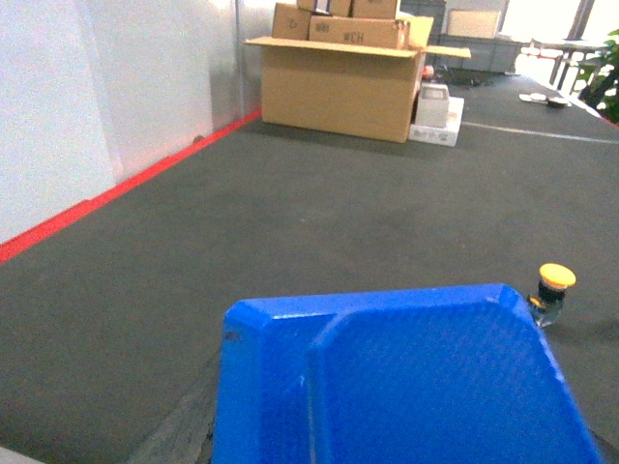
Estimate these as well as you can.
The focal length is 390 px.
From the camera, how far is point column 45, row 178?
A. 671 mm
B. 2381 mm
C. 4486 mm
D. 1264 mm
A. 671 mm

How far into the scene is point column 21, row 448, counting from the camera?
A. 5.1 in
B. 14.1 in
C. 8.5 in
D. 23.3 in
B. 14.1 in

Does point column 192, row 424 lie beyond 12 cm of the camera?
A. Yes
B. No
B. No

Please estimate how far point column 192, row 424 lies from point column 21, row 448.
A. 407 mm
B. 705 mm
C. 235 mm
A. 407 mm

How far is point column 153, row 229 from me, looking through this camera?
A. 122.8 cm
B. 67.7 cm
B. 67.7 cm

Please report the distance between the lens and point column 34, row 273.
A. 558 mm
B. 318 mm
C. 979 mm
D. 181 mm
A. 558 mm

